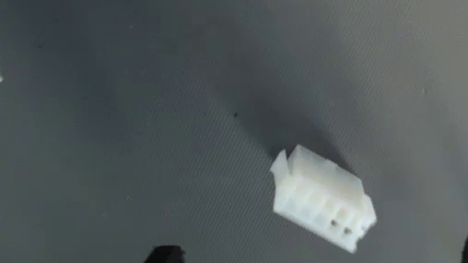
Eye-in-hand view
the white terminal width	3.2 centimeters.
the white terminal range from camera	14.4 centimeters.
